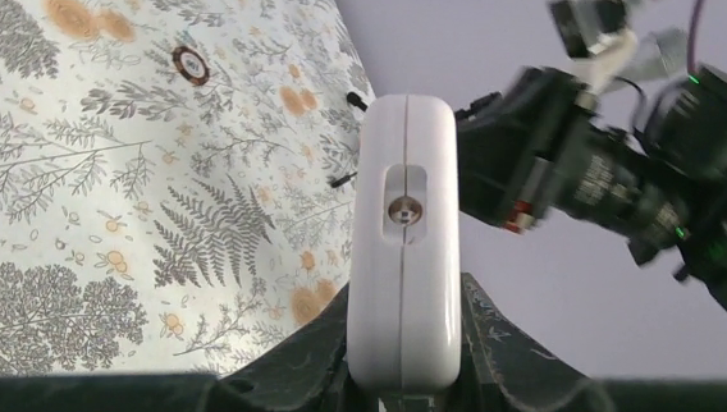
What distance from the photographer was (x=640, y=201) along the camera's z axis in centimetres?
33.3

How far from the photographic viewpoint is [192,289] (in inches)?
17.41

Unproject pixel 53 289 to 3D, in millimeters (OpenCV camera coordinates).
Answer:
(-189, 52, 358)

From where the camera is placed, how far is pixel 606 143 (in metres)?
0.33

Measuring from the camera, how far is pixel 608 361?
2.585 feet

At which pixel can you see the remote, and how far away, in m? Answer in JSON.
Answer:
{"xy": [405, 236], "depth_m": 0.090}

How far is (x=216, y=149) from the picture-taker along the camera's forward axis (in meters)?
0.53

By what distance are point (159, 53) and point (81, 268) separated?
231mm

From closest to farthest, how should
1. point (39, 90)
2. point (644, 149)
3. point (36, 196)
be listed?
point (644, 149) → point (36, 196) → point (39, 90)

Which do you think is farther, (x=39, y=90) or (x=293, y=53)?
(x=293, y=53)

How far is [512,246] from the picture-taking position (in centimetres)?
84.0

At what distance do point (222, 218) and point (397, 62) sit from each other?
1.667ft

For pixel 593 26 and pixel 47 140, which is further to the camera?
pixel 47 140

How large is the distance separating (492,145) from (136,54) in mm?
336

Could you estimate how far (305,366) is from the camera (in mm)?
84

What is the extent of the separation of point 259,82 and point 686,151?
0.46m

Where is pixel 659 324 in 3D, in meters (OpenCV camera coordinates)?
(0.428, 0.171, 0.747)

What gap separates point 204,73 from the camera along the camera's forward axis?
561 mm
